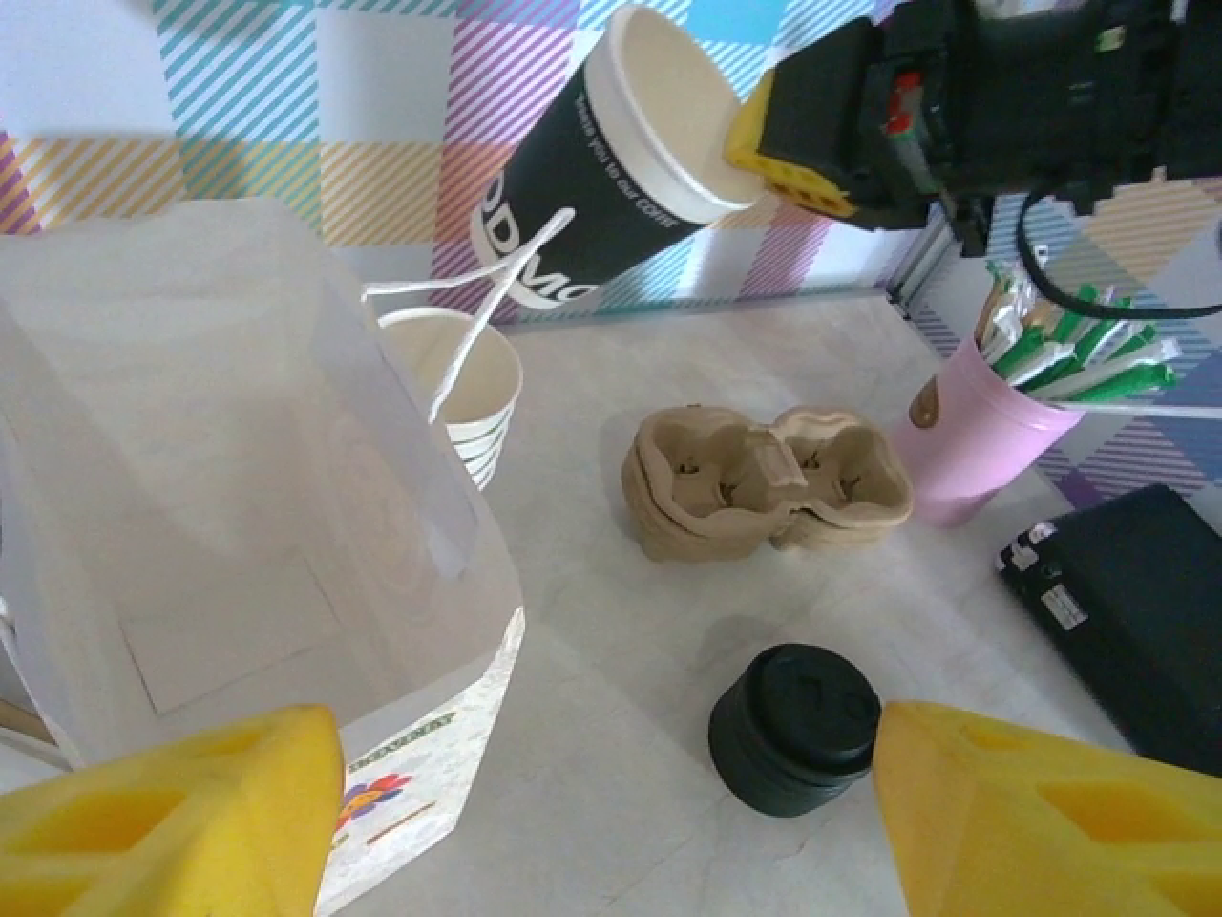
**Question:** Pushing the white paper bag at 243,530 from its right side in the image, would it travel toward the middle or the edge of the photo?
**Answer:** the edge

**Question:** If the robot turned its wrist camera as little as possible so that the white paper bag at 243,530 just slipped out of view, would it turn right or left?
**Answer:** right

